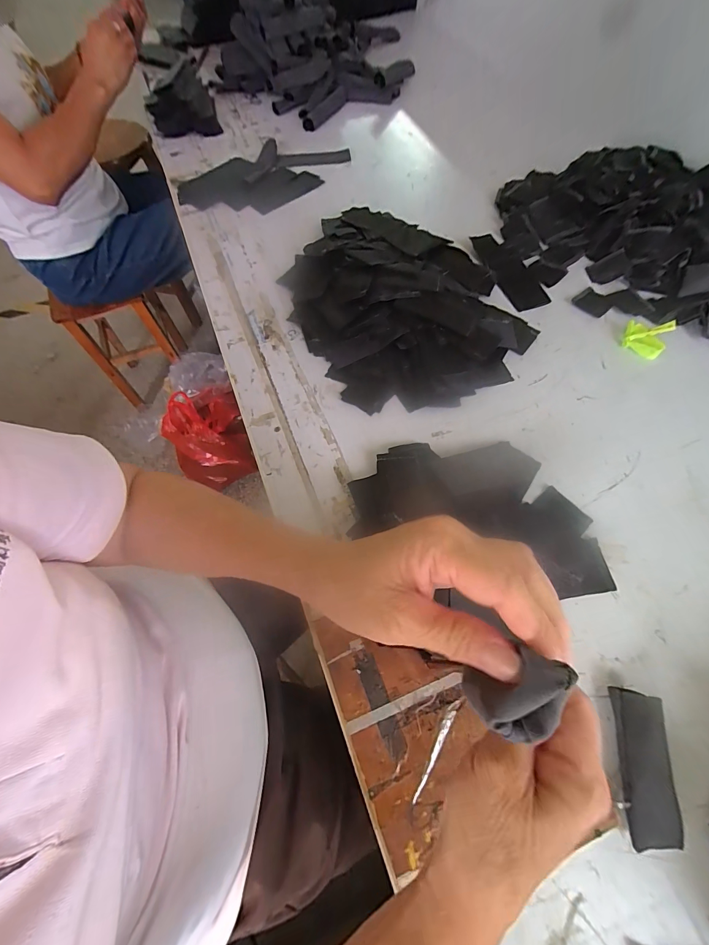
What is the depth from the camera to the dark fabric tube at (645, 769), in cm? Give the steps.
Edges: (630, 689), (658, 851)
Physical size parallel to the image plane ≈ 13.1 cm
Size in pixels = √((658 − 630)² + (851 − 689)²) = 164 px
Focal length ≈ 350 px
Distance from the camera = focal length × physical size / size in pixels = 350 × 13.1 / 164 = 28.0 cm
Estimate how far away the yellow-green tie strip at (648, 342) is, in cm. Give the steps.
Edges: (623, 330), (675, 330)
Physical size parallel to the image plane ≈ 7.0 cm
Size in pixels = 675 − 623 = 52 px
Distance from the camera = focal length × physical size / size in pixels = 350 × 7.0 / 52 = 47.1 cm
